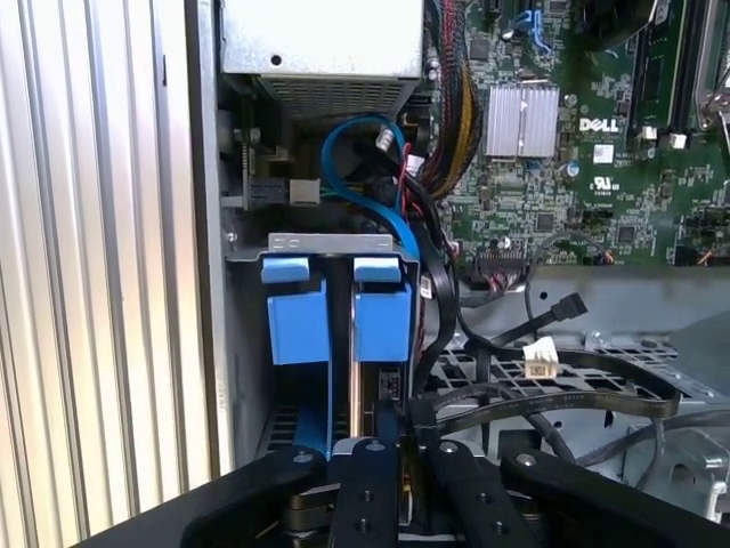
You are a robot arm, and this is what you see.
If you measured straight from pixel (626, 203) to pixel (395, 352) with a ruler, what would you get?
Answer:
Just about 22.4cm.
From the viewpoint of this shot, is pixel (252, 69) under 6.4cm away?
Answer:
no
I need the actual distance from pixel (519, 438) to pixel (148, 308), not the on-screen one.
Answer:
25.6cm
So how much further back is pixel (148, 308) than pixel (519, 438), then?
Answer:
Something like 7.2cm.
What's the distance to pixel (153, 469) from the camera position?
Answer:
33.9cm, roughly.
Compared with pixel (395, 352), is pixel (34, 372) closer to the camera?
Answer:
no
what depth is pixel (626, 203) at
Answer:
It's roughly 30.1cm from the lens.
How far apart are pixel (252, 69) and pixel (153, 469) in real space, point to point?
Answer:
Roughly 31.7cm in a straight line.
